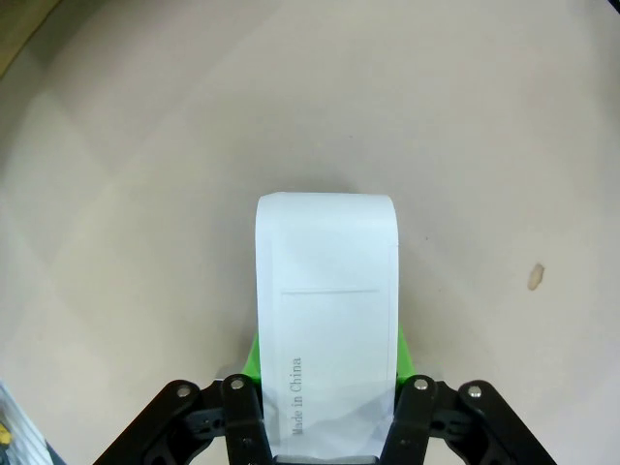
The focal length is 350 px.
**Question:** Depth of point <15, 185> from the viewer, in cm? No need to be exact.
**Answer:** 19 centimeters.

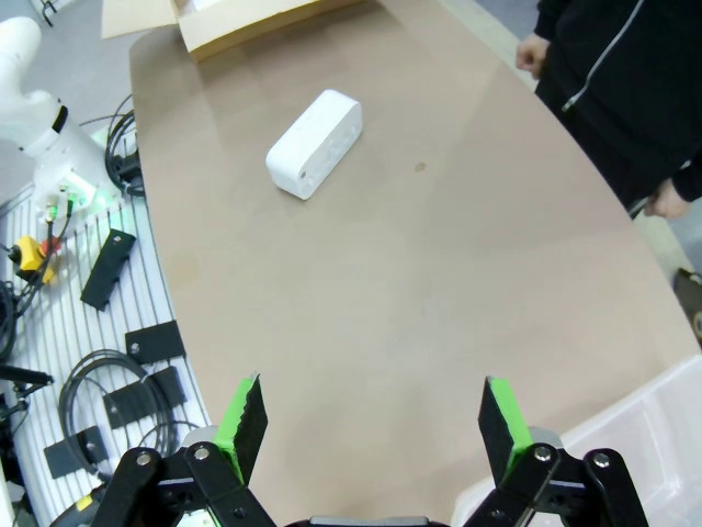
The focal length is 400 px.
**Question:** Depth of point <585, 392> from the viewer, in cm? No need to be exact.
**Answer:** 39 centimeters.

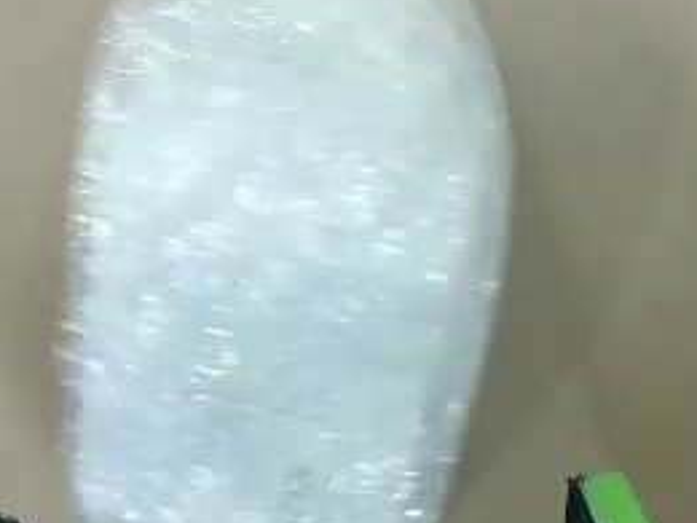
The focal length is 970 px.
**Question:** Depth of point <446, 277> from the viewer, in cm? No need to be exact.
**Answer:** 12 centimeters.

